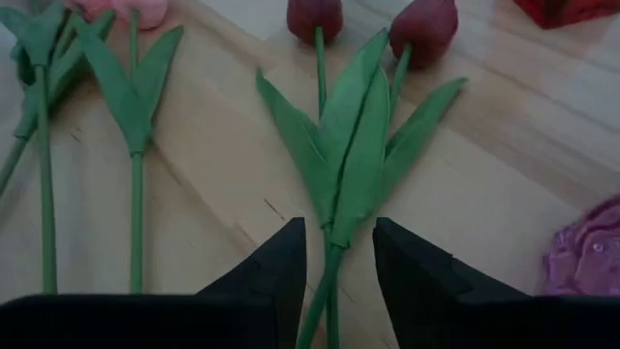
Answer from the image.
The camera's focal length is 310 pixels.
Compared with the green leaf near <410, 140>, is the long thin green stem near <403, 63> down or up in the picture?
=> up
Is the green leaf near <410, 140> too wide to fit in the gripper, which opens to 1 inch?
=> no
